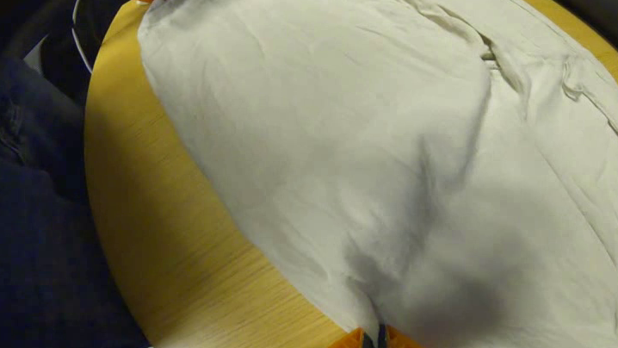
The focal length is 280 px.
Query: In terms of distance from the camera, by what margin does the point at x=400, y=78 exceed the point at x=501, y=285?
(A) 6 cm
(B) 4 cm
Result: A
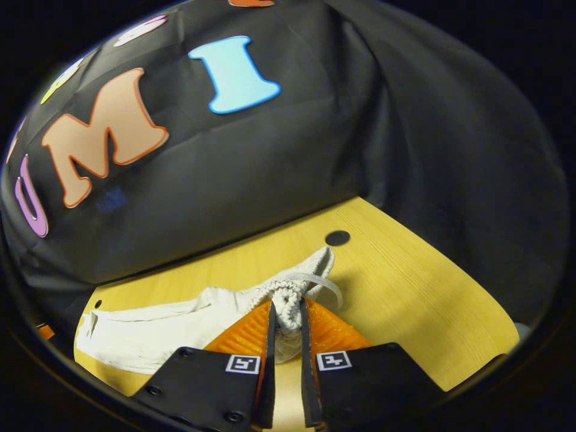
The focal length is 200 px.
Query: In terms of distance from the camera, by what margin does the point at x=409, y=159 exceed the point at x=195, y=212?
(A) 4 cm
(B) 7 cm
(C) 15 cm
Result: B
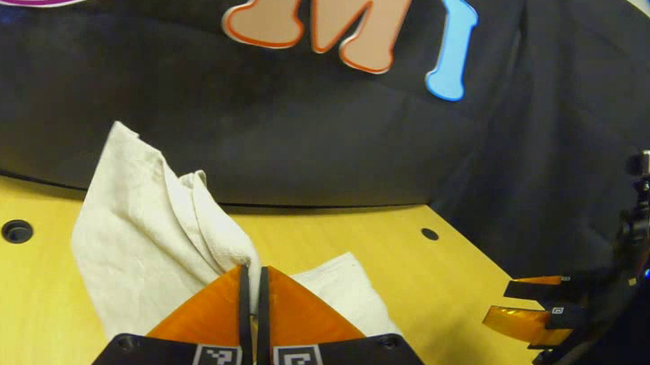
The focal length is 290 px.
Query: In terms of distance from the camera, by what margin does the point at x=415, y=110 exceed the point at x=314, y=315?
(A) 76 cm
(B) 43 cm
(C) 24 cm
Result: B
